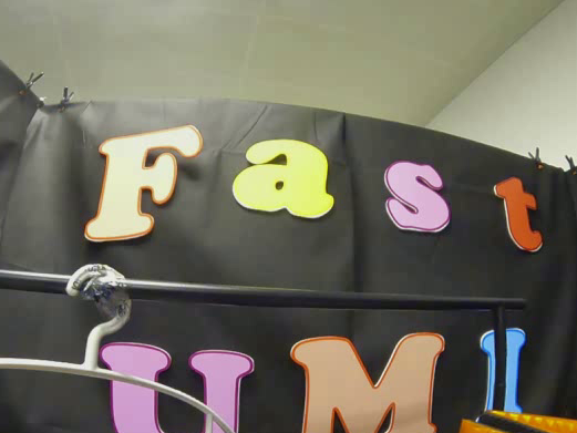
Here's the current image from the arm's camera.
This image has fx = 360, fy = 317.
The spot at (95, 167) from the spot at (226, 172), distance?
(A) 17cm (B) 5cm (C) 9cm (D) 33cm
(D) 33cm
Need depth of the spot at (444, 358) from the camera.
(A) 100cm (B) 25cm (C) 40cm (D) 63cm
(D) 63cm
distance from camera to the spot at (226, 172)?
(A) 118cm (B) 81cm
(B) 81cm
Is the spot at (299, 228) nearer than 33cm to the camera or not?
(A) Yes (B) No
(B) No
Say how much deeper the spot at (112, 245) sits than the spot at (86, 428).
(A) 34cm (B) 13cm (C) 21cm
(C) 21cm
Seen from the camera, which is farther off, the spot at (14, 340) or the spot at (95, 167)?
(A) the spot at (95, 167) (B) the spot at (14, 340)
(A) the spot at (95, 167)
